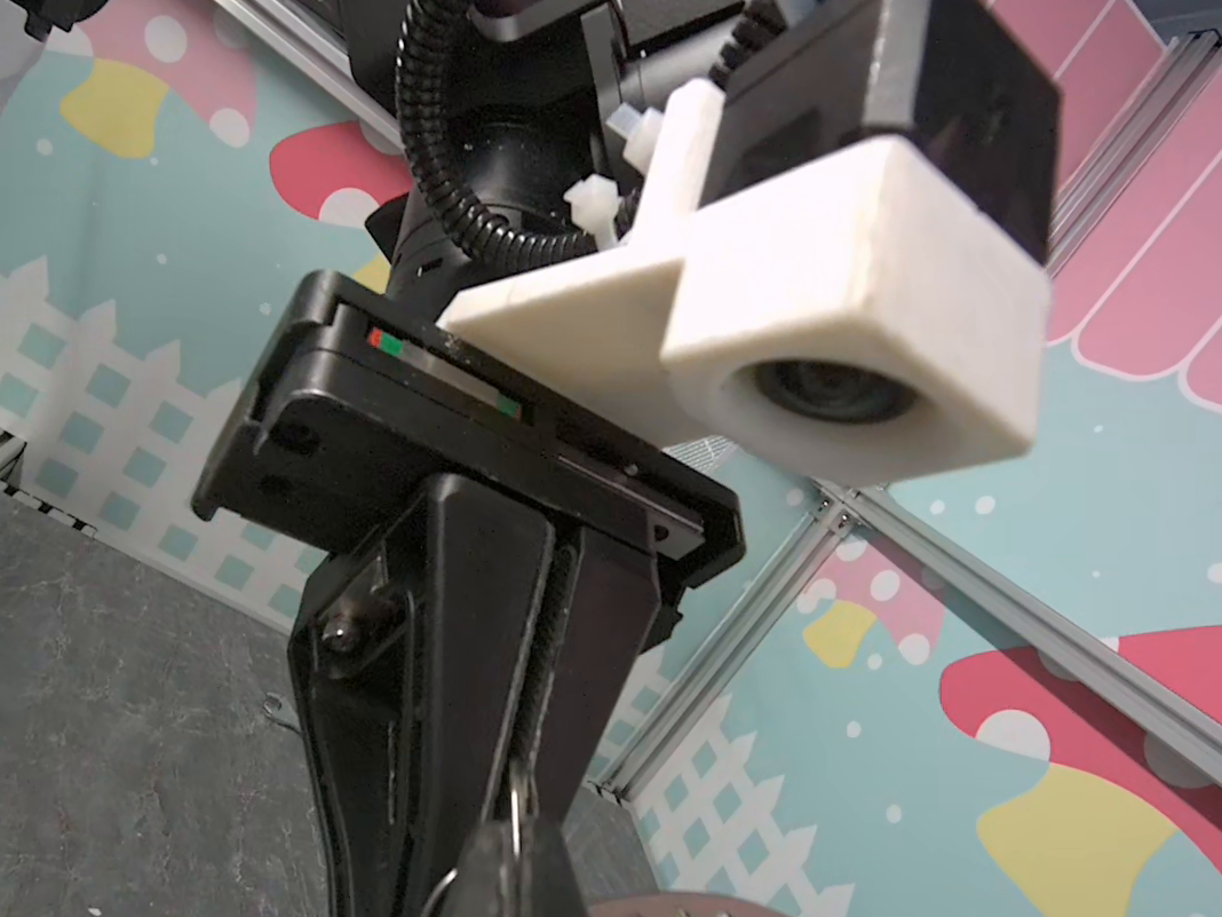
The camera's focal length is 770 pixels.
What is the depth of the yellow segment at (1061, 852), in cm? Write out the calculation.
Real size ≈ 9.6 cm
Edge pixels: (1034, 903), (1102, 779)
Size in the image = sqrt((1102 - 1034)^2 + (903 - 779)^2) = 141 px
Distance from the camera = focal length * real size / size in the image = 770 * 9.6 / 141 = 52.4 cm
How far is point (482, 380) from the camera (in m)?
0.142
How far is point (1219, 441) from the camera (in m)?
0.600
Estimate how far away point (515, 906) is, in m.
0.079
